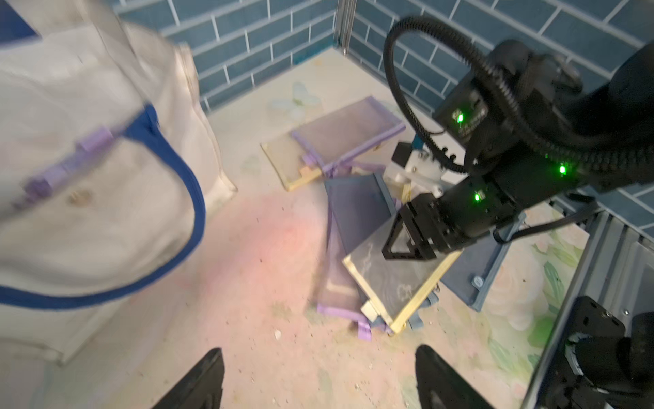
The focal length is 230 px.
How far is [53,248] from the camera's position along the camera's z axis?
0.16 meters

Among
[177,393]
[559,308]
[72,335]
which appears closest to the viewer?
[177,393]

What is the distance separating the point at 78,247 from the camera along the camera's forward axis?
0.18 metres

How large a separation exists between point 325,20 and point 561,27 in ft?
1.59

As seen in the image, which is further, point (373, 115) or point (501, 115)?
point (373, 115)

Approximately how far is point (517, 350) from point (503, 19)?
1.774 ft

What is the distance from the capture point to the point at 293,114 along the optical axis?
494mm

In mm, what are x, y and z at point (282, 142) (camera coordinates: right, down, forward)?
(-75, -141, 459)

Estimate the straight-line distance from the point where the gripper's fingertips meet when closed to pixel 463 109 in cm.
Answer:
18.7

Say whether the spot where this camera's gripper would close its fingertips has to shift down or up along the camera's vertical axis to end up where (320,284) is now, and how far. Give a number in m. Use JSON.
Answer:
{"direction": "down", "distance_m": 0.046}

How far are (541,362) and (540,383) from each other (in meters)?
0.03

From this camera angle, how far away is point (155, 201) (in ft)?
0.80

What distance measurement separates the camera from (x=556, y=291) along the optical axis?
39.8 cm

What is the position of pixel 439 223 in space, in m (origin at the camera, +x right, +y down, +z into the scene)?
(0.128, 0.005, 0.245)

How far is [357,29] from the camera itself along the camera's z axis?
24.74 inches

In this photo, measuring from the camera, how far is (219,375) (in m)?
0.09

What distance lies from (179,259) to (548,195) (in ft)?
1.22

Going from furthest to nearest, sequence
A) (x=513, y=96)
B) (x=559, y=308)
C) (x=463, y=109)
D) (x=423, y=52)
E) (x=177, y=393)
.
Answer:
(x=423, y=52) > (x=559, y=308) > (x=463, y=109) > (x=513, y=96) > (x=177, y=393)

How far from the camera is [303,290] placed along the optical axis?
1.151 feet

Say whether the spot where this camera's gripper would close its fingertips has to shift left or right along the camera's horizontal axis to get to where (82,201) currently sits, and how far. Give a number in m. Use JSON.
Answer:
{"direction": "left", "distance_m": 0.165}

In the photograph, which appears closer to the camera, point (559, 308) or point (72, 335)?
point (72, 335)

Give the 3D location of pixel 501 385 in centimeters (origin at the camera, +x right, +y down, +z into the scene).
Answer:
(26.3, 22.6, 32.9)

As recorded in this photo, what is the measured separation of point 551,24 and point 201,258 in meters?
0.68

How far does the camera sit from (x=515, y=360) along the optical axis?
0.35m

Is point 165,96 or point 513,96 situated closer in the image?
point 513,96

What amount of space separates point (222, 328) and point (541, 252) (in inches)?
22.22

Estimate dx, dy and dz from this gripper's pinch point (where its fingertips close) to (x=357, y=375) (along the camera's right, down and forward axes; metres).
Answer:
(0.052, 0.151, 0.218)
